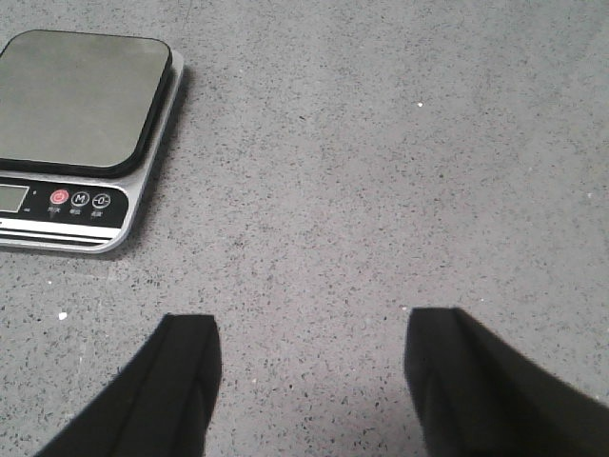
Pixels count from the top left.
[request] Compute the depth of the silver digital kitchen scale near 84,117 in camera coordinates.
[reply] Around 34.7 centimeters.
